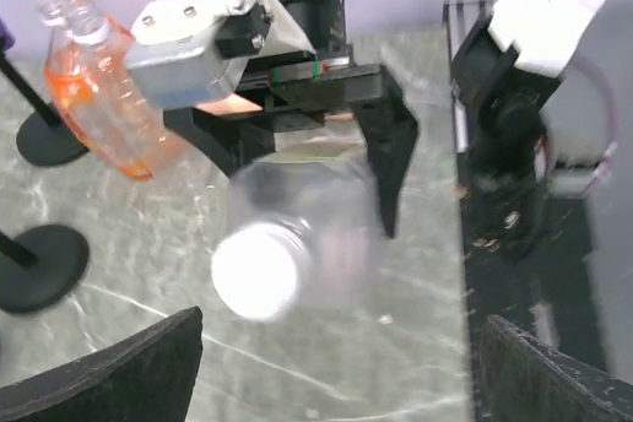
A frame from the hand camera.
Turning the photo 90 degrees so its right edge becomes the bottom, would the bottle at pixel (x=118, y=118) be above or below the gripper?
above

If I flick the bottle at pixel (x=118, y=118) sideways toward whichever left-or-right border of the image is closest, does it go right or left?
left

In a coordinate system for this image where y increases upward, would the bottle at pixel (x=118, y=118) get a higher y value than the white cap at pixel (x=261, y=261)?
yes

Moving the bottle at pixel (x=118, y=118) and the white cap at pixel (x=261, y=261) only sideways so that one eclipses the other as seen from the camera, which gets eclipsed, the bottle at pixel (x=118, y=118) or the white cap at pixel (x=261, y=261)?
the bottle

